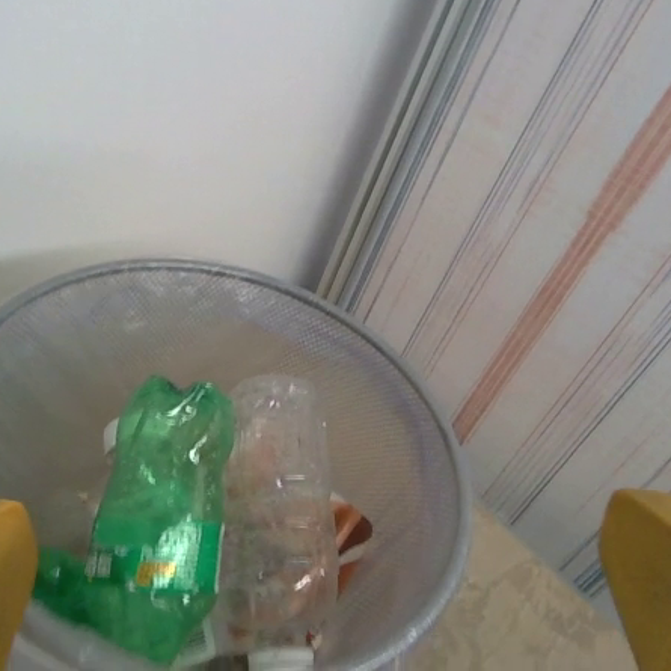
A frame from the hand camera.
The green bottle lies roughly 7.9 inches from the fingertips.
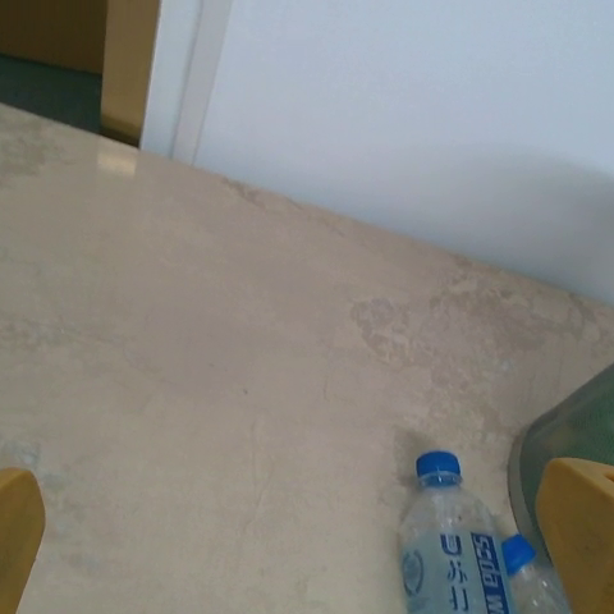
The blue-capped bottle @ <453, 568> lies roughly 10.8 inches from the fingertips.
